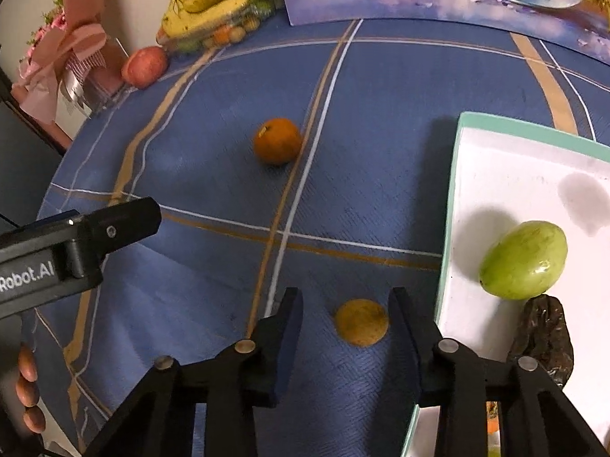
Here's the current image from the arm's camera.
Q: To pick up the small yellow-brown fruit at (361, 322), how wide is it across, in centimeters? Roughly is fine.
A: 3cm.
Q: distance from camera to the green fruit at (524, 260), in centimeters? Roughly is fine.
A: 11cm.
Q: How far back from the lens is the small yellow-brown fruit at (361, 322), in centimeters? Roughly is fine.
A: 13cm.
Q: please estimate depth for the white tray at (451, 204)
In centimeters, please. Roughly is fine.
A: 13cm.
